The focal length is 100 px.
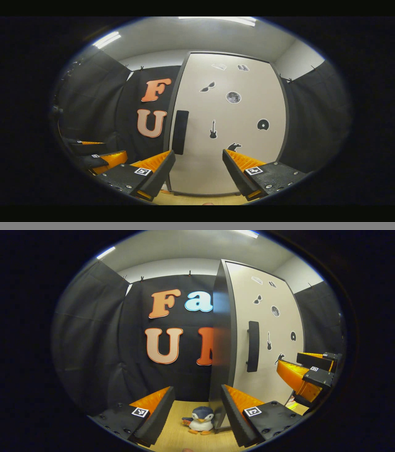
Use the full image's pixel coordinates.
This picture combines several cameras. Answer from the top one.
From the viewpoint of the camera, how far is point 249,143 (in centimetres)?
24.4

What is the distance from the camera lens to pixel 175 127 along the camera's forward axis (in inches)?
10.53

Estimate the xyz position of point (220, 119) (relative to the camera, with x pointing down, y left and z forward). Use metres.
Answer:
(0.017, -0.063, 0.270)

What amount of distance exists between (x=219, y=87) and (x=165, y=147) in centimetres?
26.4

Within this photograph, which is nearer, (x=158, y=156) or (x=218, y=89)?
(x=158, y=156)

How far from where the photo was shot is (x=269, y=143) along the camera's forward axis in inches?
9.20

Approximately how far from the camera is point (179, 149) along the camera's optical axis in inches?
10.02

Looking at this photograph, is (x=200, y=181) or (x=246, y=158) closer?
(x=246, y=158)

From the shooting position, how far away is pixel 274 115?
0.836 feet

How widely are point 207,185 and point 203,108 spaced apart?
0.277m

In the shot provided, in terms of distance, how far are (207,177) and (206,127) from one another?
178 millimetres

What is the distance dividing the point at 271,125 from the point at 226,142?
6.46 inches

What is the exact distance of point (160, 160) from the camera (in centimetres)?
11.4

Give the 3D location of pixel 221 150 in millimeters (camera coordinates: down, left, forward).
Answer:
(116, -65, 248)

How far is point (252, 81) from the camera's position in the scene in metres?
0.294

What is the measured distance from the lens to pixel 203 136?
10.30 inches
